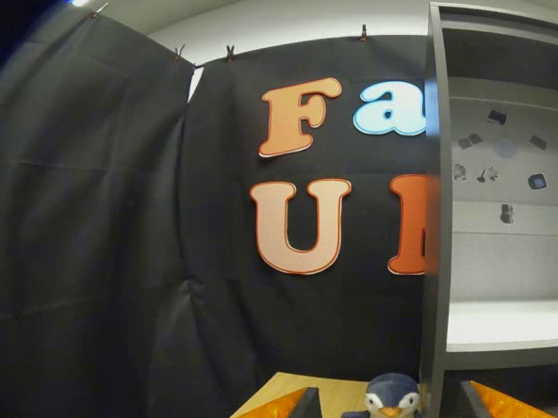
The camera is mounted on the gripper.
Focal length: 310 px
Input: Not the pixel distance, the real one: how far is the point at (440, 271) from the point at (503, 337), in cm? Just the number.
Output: 14.3
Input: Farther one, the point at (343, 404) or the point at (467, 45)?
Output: point at (343, 404)
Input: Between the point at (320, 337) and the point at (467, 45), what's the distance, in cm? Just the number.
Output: 93.6
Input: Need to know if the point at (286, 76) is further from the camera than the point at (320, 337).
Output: Yes.
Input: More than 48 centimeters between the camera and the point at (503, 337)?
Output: No.
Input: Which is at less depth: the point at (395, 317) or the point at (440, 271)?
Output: point at (440, 271)
